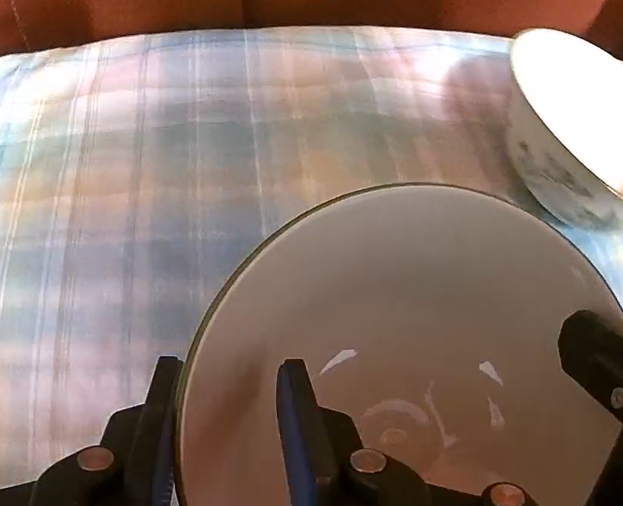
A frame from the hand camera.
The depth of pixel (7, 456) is 0.148 m.
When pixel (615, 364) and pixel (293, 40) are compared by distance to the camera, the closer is pixel (615, 364).
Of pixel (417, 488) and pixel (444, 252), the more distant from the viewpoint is pixel (444, 252).
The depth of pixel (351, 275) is 0.134 m.
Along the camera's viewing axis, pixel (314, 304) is 0.131 m out.
